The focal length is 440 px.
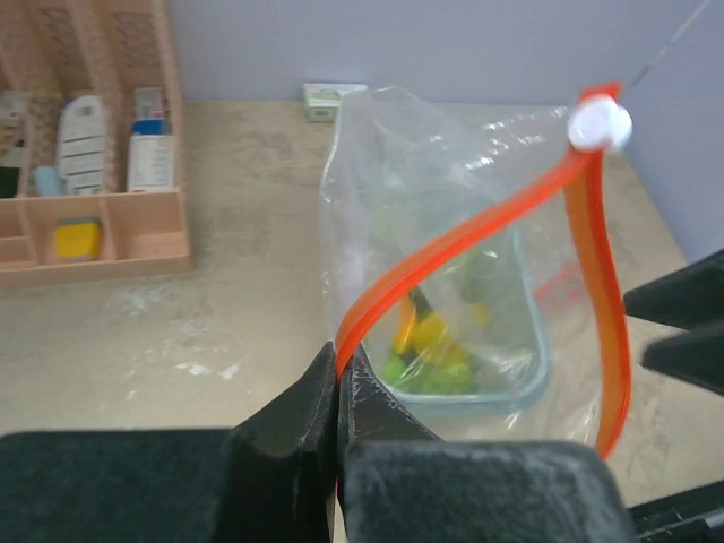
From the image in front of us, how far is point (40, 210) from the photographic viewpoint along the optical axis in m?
0.487

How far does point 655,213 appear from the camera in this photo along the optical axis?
814 millimetres

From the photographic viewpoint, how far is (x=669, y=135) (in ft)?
2.715

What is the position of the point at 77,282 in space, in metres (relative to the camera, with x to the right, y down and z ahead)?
(-0.354, 0.008, 0.531)

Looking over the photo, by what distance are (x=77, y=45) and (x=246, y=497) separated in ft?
2.481

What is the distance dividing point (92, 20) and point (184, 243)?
288 mm

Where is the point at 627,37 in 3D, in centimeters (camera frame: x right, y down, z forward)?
(47.0, -43.0, 78.7)

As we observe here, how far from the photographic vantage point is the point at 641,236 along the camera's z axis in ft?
2.549

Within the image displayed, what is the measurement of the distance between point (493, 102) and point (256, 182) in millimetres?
503

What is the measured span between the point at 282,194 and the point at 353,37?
0.883 feet

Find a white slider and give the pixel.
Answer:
(598,122)

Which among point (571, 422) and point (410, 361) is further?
point (571, 422)

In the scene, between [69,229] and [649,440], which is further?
[649,440]

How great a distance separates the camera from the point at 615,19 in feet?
2.460

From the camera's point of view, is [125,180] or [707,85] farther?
[707,85]

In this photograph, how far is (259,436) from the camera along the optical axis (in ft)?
0.237

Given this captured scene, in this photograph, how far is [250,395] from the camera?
1.691 feet

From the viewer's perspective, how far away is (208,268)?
577 mm
